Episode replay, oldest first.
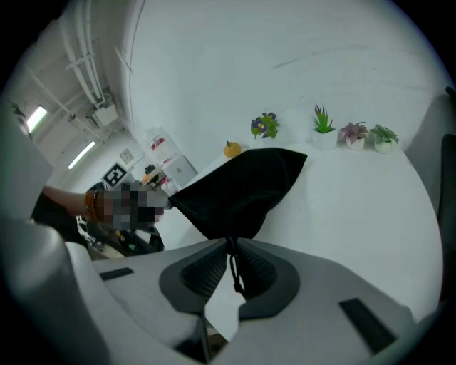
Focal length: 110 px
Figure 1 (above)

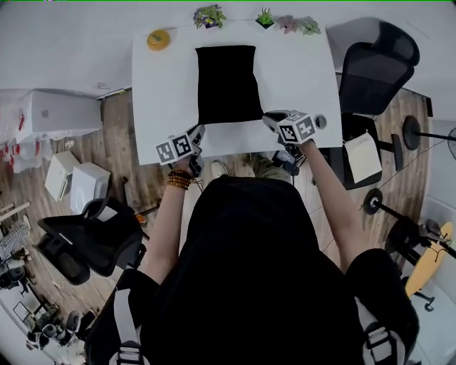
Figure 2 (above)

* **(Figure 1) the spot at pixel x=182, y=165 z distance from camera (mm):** 1279
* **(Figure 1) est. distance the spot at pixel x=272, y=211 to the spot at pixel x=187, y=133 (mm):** 975
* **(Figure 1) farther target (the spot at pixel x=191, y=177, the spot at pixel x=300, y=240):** spot at pixel x=191, y=177
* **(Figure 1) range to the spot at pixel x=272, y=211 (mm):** 226
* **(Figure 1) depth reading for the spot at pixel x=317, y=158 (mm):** 278
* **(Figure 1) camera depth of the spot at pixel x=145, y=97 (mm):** 860
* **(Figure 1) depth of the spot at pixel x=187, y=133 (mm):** 892
